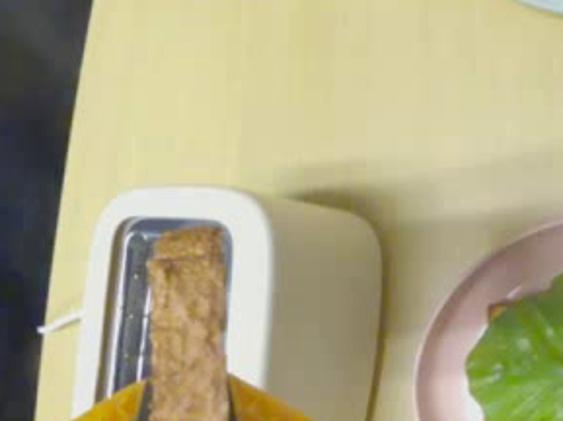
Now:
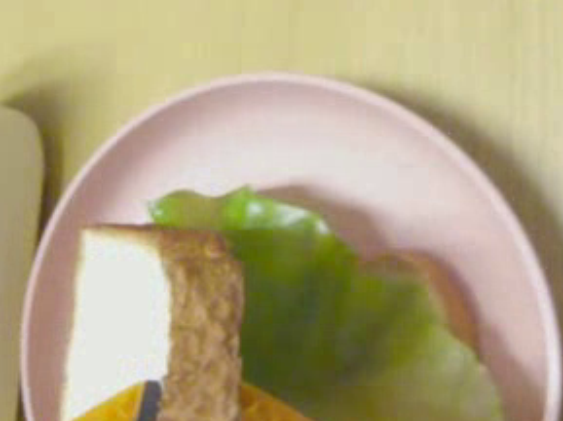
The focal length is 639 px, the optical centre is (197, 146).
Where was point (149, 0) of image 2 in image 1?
[467, 138]
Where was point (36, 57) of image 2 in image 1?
[339, 164]
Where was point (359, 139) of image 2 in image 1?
out of view
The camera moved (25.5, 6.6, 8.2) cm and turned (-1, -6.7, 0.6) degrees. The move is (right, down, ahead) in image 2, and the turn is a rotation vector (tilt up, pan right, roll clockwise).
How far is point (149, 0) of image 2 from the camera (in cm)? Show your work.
Same point in image 1: (467, 138)
Lens distortion: too large to triangulate
Depth ~ 30.4 cm
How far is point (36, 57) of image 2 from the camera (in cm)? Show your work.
Same point in image 1: (339, 164)
Lens distortion: too large to triangulate
Depth ~ 36.9 cm
